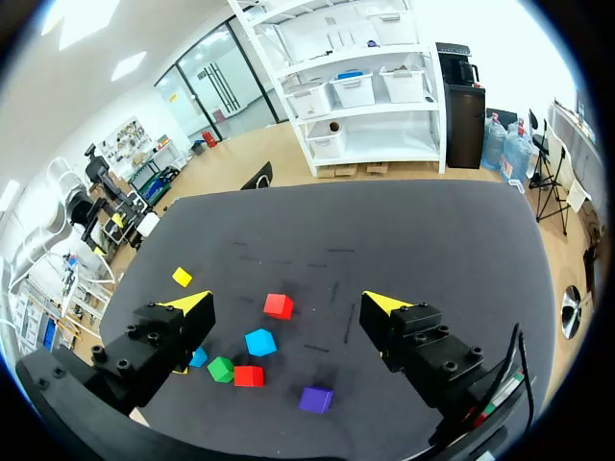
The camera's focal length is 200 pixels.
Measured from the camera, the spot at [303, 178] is one hundred eighty-seven centimetres away.
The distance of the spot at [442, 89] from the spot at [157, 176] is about four hundred sixty-five centimetres.
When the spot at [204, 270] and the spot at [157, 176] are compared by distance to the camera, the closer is the spot at [204, 270].
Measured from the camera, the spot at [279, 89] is one hundred twenty-six centimetres away.
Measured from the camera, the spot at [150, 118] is three hundred forty-seven centimetres away.
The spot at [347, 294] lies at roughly twenty-seven centimetres from the camera.
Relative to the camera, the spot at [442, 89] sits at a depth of seventy-nine centimetres.
